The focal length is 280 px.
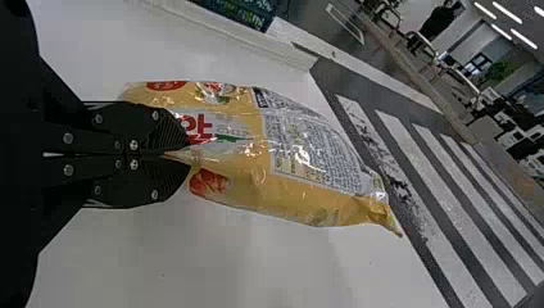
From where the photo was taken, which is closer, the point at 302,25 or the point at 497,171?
the point at 302,25

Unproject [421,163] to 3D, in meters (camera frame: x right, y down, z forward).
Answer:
(1.659, 0.124, 3.174)

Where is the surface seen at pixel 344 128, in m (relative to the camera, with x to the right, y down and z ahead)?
(0.624, -0.219, 2.556)

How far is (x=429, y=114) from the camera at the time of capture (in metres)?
5.01

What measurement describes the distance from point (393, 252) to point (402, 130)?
3396 mm

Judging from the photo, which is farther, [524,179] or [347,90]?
[524,179]

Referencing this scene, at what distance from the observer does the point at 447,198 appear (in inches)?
115.43

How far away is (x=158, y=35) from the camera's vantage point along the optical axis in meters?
0.48

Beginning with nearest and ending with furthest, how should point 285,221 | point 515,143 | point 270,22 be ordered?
1. point 285,221
2. point 270,22
3. point 515,143

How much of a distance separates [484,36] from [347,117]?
1293.3cm

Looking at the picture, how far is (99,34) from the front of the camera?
40.5 cm

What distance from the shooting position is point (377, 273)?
1.330 ft

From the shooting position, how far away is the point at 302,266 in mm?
340

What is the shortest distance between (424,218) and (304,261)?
235.3cm

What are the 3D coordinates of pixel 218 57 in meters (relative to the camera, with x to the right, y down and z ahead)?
(-0.114, -0.189, 0.550)

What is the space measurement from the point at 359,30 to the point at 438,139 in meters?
3.60

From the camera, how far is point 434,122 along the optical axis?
4876mm

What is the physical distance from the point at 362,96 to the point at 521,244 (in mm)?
2647

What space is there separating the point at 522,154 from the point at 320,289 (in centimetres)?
917.5

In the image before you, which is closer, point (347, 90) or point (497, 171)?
point (347, 90)

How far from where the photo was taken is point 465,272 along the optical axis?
2155 mm

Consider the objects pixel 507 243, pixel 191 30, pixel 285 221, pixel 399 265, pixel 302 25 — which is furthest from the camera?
pixel 302 25

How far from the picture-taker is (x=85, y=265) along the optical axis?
22.9 cm
